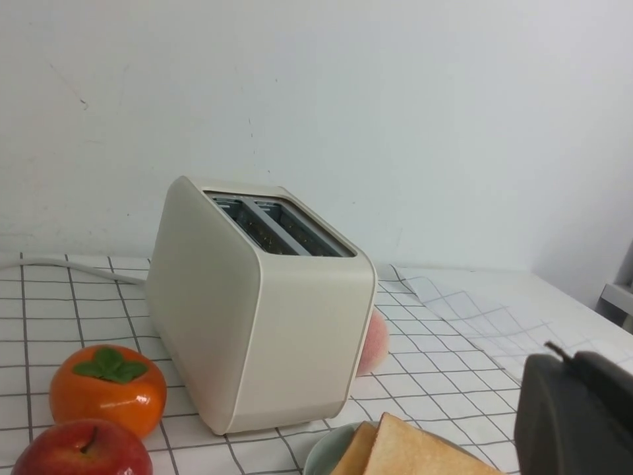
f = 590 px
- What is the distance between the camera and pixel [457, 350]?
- Roughly 76.3 centimeters from the viewpoint.
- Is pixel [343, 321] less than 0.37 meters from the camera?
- No.
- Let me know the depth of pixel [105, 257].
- It's roughly 72.8 centimeters from the lens.
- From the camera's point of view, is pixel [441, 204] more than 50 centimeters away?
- Yes.
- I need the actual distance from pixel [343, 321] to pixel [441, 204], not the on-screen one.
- Close to 58.0 centimeters.
